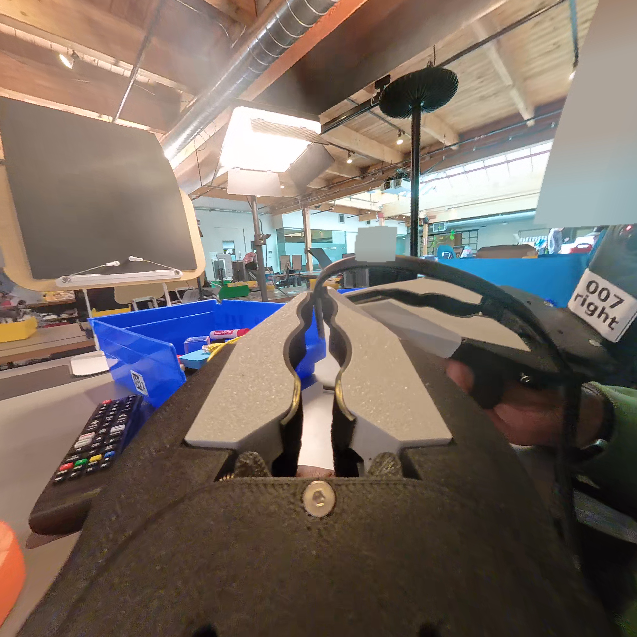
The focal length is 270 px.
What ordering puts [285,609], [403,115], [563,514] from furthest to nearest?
[403,115] → [563,514] → [285,609]

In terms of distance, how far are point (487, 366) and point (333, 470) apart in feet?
0.47

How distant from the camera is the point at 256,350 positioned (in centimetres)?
9.1

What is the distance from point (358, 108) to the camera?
140.22 inches

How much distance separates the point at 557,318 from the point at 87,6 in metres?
4.22

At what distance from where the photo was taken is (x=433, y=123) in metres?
4.59

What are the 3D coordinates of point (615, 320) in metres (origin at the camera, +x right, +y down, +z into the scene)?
(0.174, 0.001, 0.157)

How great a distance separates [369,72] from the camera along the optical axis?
6.713 ft

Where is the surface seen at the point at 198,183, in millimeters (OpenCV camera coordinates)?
(-2075, -2333, 4623)

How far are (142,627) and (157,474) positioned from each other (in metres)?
0.03

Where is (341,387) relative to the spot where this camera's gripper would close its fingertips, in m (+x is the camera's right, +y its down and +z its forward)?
(0.006, 0.037, -0.074)

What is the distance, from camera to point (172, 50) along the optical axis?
9.425 ft

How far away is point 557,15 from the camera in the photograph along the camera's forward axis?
9.272ft

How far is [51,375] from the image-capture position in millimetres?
460

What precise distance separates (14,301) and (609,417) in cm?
428.8

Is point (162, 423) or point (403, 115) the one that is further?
point (403, 115)

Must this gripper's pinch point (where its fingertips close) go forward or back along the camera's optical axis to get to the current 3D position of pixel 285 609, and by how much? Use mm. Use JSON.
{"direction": "back", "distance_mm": 114}

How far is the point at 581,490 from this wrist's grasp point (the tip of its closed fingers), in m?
0.25

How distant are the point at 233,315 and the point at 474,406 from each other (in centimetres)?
49.3

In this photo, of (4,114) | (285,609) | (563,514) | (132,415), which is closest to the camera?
(285,609)

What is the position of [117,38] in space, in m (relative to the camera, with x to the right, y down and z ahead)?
(-1.940, -2.698, 2.577)

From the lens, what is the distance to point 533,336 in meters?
0.15

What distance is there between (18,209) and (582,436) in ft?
2.74

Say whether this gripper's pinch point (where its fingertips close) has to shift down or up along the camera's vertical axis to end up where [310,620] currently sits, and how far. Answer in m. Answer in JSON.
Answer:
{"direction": "down", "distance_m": 0.059}

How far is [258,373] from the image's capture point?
0.08 m

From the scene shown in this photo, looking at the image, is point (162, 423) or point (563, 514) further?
point (563, 514)

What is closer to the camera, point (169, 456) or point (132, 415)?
point (169, 456)
